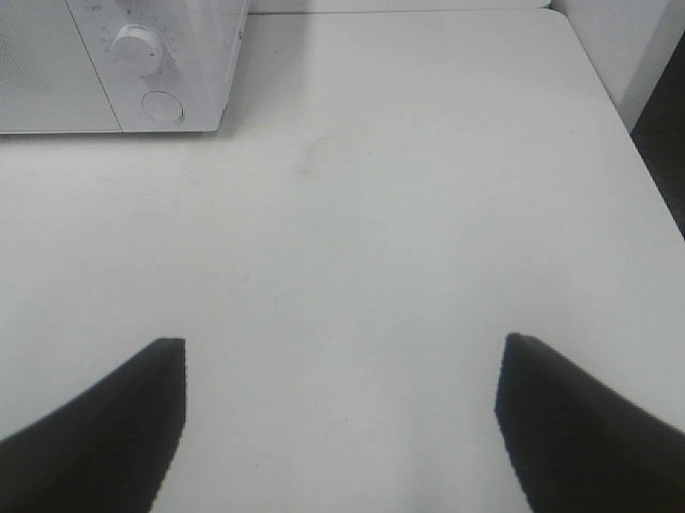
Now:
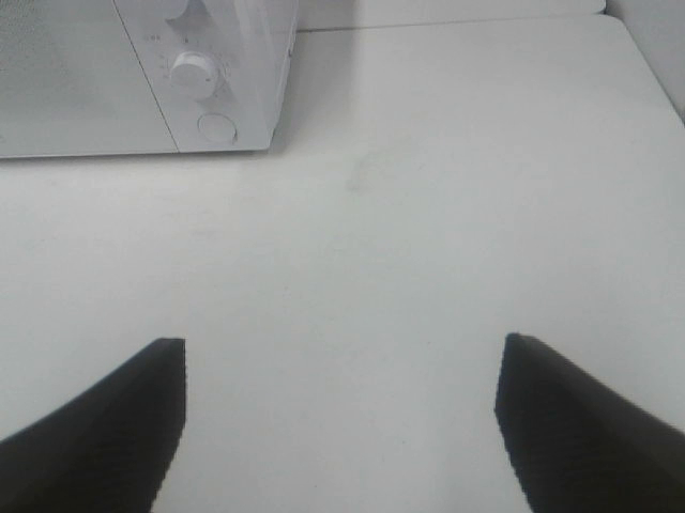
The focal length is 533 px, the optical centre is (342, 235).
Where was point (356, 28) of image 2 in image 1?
[308, 13]
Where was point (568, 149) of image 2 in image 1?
[513, 137]
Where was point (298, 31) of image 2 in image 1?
[249, 14]
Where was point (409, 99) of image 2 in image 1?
[360, 86]
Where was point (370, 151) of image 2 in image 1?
[321, 135]
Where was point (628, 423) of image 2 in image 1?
on the gripper
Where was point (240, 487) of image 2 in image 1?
[182, 470]
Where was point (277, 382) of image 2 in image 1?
[222, 363]
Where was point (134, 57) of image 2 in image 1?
[73, 28]
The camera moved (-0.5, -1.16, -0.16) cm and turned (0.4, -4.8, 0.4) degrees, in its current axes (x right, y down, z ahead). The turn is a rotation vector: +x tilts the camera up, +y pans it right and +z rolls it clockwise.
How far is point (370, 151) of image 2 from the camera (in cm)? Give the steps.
Same point in image 1: (321, 135)
Lens distortion: small
With the camera's turn undone = (321, 135) rotated by (-0.4, 4.8, -0.4) degrees = (365, 139)
Disparity in y = 139 - 151 = -12 px
Pixels from centre = 139 - 235 = -96 px
Depth = (focal length · move down - pixels from centre · move ahead) / disparity = (533 · (-1.16) - (-96) · (-0.16)) / (-12) = (-618.28 - 15.36) / (-12) = -633.64 / (-12) = 52.8 cm
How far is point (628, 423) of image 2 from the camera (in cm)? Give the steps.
Same point in image 1: it moves with the camera, so can't triangulate
Depth by eye ≈ 8.2 cm
